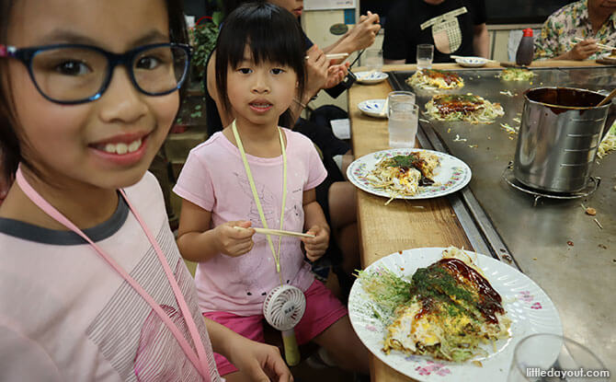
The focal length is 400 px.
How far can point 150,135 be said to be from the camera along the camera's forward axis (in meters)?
0.66

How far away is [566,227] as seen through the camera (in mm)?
1100

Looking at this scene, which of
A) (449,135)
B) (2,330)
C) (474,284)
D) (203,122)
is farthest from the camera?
(203,122)

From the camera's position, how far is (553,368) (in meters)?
0.58

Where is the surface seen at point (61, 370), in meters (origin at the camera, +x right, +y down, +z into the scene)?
(-0.39, 0.28, 0.63)

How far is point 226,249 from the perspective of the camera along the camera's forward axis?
1.25 metres

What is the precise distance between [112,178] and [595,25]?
3899 mm

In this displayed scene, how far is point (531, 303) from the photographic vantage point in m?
0.81

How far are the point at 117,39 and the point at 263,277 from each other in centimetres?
102

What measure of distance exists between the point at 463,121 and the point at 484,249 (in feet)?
3.64

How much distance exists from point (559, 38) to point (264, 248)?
11.4ft

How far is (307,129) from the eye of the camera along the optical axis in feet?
9.11

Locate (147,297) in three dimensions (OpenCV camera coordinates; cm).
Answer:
(-31, 21, 77)

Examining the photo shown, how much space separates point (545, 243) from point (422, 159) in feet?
1.71

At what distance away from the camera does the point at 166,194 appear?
3.25 metres

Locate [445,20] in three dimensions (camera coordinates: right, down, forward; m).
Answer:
(1.29, -1.60, 3.71)

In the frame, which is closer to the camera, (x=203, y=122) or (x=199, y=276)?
(x=199, y=276)

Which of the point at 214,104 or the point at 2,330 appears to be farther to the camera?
the point at 214,104

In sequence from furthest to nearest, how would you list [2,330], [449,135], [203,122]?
[203,122] → [449,135] → [2,330]

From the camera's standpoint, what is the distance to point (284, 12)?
138cm

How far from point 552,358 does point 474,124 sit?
1525mm

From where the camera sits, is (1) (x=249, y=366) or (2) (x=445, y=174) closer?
(1) (x=249, y=366)

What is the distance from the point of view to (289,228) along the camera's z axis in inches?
57.9
